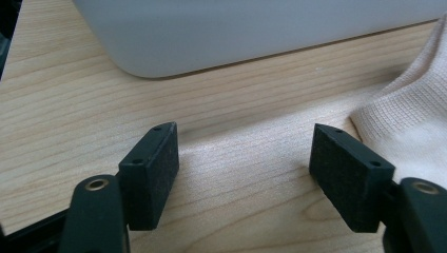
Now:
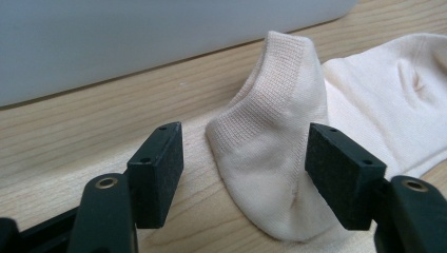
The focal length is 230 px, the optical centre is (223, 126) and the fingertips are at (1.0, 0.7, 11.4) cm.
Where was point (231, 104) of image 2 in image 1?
[389, 89]
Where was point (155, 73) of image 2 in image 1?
[289, 57]
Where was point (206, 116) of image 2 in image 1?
[347, 101]
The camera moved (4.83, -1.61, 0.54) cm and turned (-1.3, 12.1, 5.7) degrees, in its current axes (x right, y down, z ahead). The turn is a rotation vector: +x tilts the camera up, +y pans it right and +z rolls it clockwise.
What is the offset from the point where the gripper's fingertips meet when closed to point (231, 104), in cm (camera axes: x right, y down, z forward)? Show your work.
Same point in image 1: (389, 89)
Lens distortion: small
With the camera's turn undone = (389, 89) rotated by (1.3, -12.1, -5.7) degrees = (321, 76)
Disparity in x = 321 - 231 = 90 px
Pixels from centre = 321 - 223 = 98 px
Depth = (focal length · move right - pixels from centre · move ahead) / disparity = (230 · 4.83 - 98 · 0.54) / 90 = (1110.9 - 52.92) / 90 = 1057.98 / 90 = 11.8 cm
Right of the camera = (x - centre x) · depth / focal length = (231 - 223) · 11.8 / 230 = 0.4 cm
Down from the camera = (y - centre y) · depth / focal length = (104 - 126) · 11.8 / 230 = -1.1 cm
Offset = (right, down, depth) - fingertips = (0.4, -1.1, 11.8) - (1.0, 0.7, 11.4) = (-0.6, -1.8, 0.4) cm
Between the fingers? maybe
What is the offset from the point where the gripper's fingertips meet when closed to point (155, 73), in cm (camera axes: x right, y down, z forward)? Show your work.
Same point in image 1: (289, 57)
Lens distortion: small
With the camera's turn undone = (289, 57) rotated by (1.3, -12.1, -5.7) degrees = (232, 50)
Disparity in x = 232 - 155 = 77 px
Pixels from centre = 232 - 223 = 9 px
Depth = (focal length · move right - pixels from centre · move ahead) / disparity = (230 · 4.83 - 9 · 0.54) / 77 = (1110.9 - 4.86) / 77 = 1106.04 / 77 = 14.4 cm
Right of the camera = (x - centre x) · depth / focal length = (155 - 223) · 14.4 / 230 = -4.3 cm
Down from the camera = (y - centre y) · depth / focal length = (73 - 126) · 14.4 / 230 = -3.3 cm
Offset = (right, down, depth) - fingertips = (-4.3, -3.3, 14.4) - (1.0, 0.7, 11.4) = (-5.3, -4.0, 3.0) cm
Between the fingers? no
